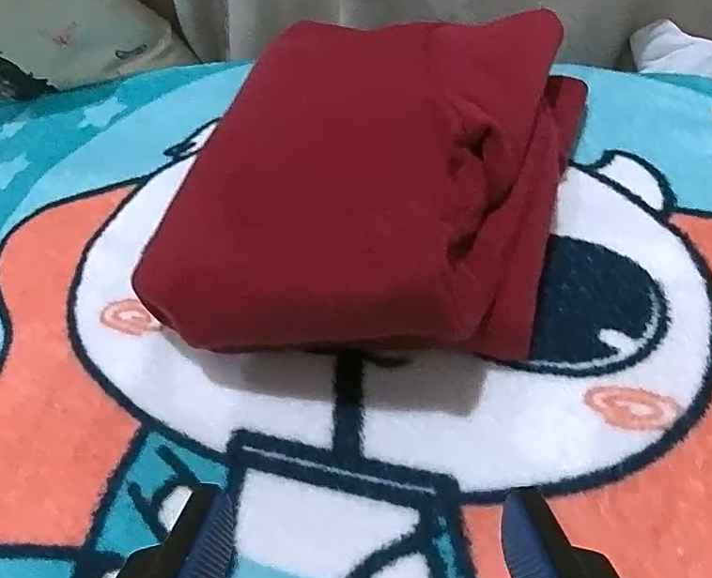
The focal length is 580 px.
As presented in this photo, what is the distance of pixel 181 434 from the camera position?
24.9 centimetres

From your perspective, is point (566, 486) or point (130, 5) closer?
point (566, 486)

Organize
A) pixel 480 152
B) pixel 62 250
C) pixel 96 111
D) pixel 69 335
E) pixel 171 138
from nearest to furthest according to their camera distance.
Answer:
pixel 480 152
pixel 69 335
pixel 62 250
pixel 171 138
pixel 96 111

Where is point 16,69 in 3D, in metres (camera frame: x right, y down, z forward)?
(-0.357, -0.240, 0.505)

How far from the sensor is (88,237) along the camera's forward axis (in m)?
0.37

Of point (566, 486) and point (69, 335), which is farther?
point (69, 335)

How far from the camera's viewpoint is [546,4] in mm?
405

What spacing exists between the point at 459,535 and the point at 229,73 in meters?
0.43

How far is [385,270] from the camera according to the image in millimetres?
195

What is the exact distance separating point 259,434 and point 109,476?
0.08 m

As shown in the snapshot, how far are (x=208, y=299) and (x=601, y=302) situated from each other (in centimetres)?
17.5

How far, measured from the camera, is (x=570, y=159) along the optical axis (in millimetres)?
320

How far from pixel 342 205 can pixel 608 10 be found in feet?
1.05

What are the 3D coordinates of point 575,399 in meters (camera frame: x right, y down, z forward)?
(0.090, 0.044, 0.222)

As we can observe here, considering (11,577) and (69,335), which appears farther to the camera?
(69,335)

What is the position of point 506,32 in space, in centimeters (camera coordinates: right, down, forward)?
(8.6, -15.1, 30.6)

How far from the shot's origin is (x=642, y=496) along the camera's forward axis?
0.19 metres

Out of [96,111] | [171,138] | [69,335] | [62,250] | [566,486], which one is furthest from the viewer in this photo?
[96,111]

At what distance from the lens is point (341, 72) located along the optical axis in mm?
309

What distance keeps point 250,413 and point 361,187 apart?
0.11 m

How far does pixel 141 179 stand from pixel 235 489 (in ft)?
0.85

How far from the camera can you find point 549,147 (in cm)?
26.7

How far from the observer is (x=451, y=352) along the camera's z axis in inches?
9.83
